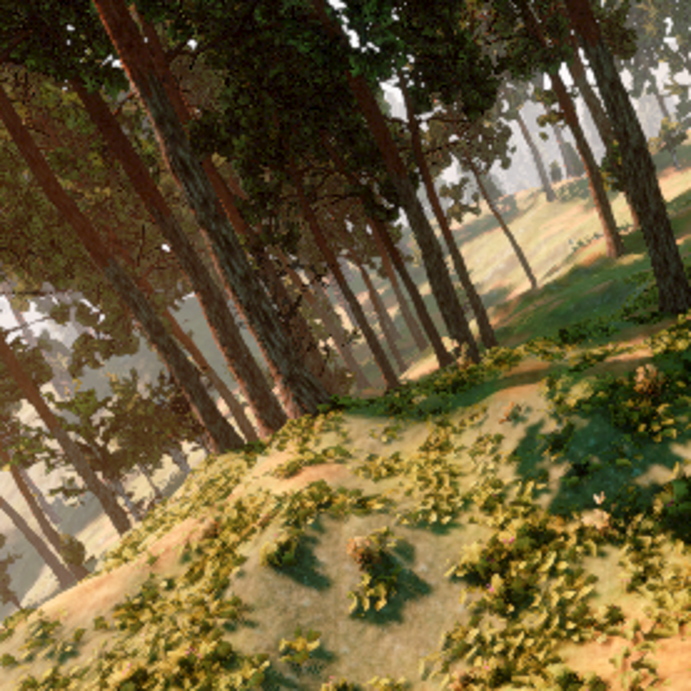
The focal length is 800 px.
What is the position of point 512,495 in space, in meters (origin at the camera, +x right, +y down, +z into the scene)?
(3.09, 2.78, 14.17)

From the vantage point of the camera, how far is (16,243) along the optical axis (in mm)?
53670

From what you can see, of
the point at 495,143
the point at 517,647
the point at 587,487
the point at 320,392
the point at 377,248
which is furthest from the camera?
the point at 495,143

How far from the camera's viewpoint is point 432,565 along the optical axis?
13.5 meters

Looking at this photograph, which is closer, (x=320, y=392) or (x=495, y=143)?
(x=320, y=392)

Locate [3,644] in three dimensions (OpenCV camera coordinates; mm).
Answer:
(-6166, 5683, 15840)

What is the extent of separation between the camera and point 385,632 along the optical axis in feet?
42.3

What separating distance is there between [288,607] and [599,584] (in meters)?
5.34

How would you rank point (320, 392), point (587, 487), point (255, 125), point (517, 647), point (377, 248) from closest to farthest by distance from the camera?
point (517, 647) < point (587, 487) < point (320, 392) < point (255, 125) < point (377, 248)

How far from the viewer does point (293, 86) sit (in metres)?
42.4

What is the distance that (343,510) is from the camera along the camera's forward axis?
14.8 metres

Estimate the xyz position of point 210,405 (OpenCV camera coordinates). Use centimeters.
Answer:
(-462, 241, 3077)

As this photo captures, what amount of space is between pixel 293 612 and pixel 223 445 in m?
17.5

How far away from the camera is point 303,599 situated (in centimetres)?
1372

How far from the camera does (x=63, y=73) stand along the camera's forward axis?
30.1 meters

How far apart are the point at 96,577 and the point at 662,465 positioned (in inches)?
447

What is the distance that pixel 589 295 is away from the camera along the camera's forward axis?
40087 millimetres

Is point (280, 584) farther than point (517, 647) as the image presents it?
Yes

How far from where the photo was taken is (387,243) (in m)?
43.5

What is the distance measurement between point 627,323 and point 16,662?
53.4 ft

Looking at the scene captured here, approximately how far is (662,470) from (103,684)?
1014 cm

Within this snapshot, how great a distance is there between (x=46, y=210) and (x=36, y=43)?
28425mm
